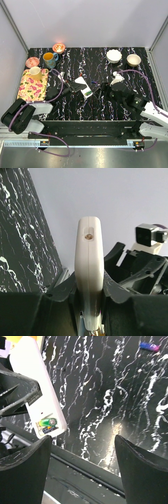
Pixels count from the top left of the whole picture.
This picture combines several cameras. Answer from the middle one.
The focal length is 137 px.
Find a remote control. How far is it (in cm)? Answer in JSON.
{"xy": [88, 259], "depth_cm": 7.4}
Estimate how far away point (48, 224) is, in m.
0.703
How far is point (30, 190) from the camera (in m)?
0.573
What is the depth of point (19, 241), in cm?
40.1
